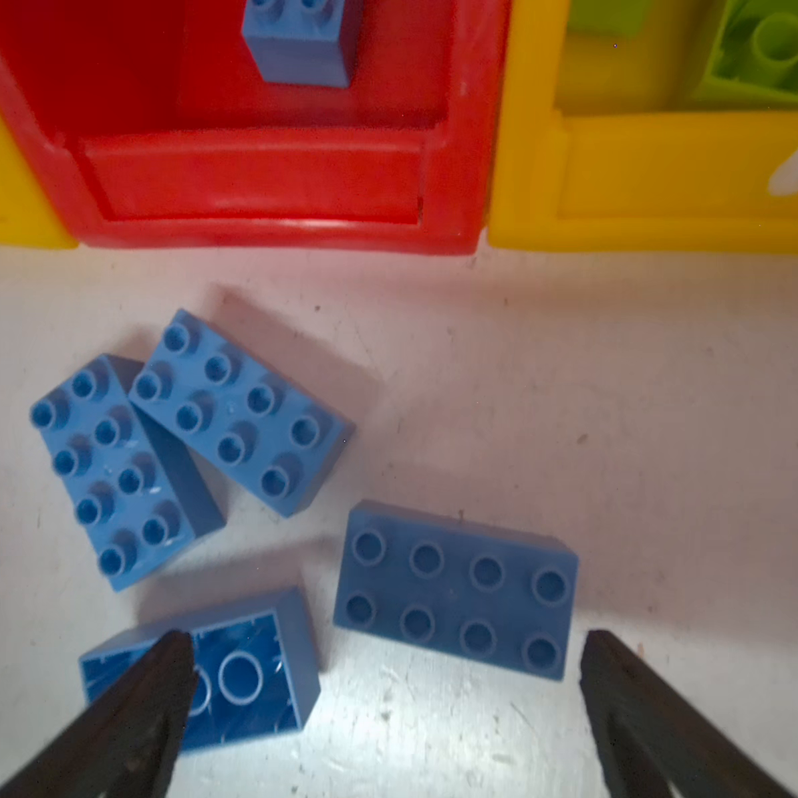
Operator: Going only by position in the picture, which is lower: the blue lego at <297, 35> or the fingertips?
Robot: the fingertips
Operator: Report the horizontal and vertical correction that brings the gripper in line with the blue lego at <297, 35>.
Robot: 1.2 in left / 4.7 in up
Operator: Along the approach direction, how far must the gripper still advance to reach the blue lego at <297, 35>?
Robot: approx. 4.4 in
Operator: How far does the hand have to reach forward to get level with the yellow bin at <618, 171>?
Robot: approx. 2.3 in
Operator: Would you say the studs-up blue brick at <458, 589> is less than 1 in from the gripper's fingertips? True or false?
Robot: false
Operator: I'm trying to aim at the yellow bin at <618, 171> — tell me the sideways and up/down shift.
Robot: 2.1 in right / 3.4 in up
